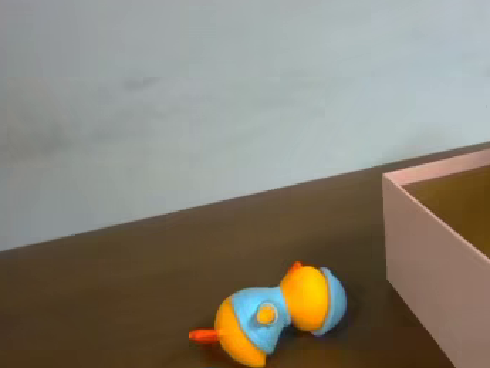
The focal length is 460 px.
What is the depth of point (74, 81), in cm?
52.9
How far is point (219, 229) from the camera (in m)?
0.56
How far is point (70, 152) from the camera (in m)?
0.56
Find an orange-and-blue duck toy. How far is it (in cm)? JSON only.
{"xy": [303, 304], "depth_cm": 34.6}
